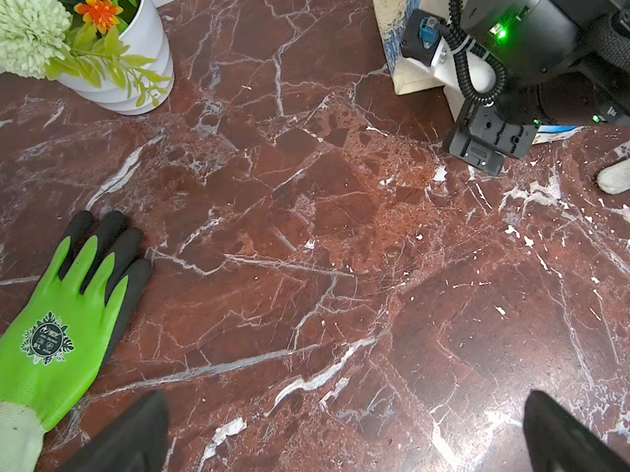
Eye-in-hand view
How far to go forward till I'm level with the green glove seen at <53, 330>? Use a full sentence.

Along the tool axis, the green glove seen at <53, 330> sits beyond the tool tip by 0.185 m.

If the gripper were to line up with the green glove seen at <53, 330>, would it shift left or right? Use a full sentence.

To center on the green glove seen at <53, 330>, the arm must translate left.

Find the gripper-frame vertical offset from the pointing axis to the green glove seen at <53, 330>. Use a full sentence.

The TCP, moving up or down in the end effector's frame to center on the green glove seen at <53, 330>, needs to go 0.153 m down.

